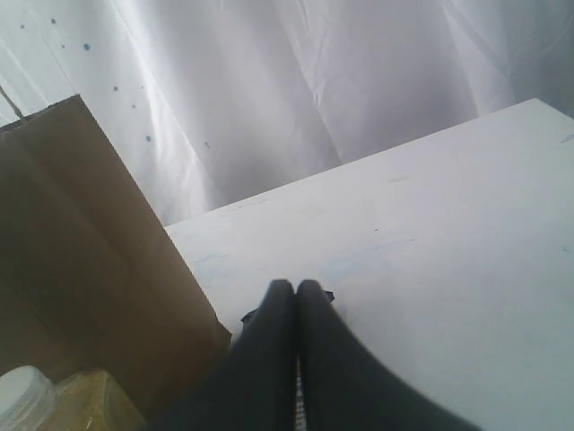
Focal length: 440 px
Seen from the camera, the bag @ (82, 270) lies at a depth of 30.2 cm.
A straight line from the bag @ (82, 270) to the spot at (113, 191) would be 7.4 cm long.
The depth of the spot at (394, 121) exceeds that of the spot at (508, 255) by 35.3 cm.
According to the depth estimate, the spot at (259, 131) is 81.1 cm from the camera.
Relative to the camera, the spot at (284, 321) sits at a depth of 9.6 cm.
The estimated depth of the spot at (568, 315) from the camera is 34.7 cm.
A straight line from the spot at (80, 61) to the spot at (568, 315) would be 77.8 cm long.
